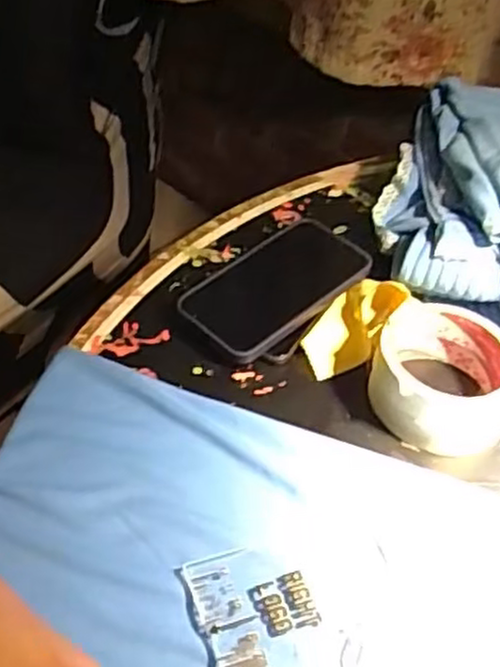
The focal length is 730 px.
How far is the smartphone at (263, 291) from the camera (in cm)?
54.9
